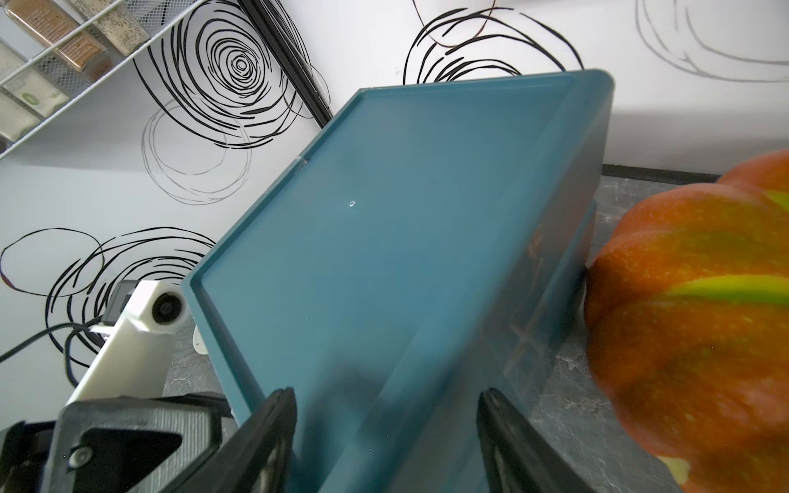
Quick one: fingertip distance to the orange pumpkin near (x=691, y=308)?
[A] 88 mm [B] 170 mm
B
